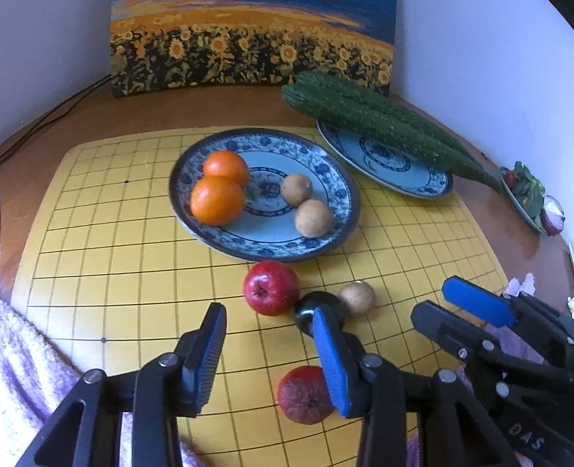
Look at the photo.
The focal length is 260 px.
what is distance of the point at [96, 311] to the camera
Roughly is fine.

~12 cm.

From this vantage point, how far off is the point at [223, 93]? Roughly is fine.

~32 cm.

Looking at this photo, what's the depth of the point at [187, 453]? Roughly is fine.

~8 cm.

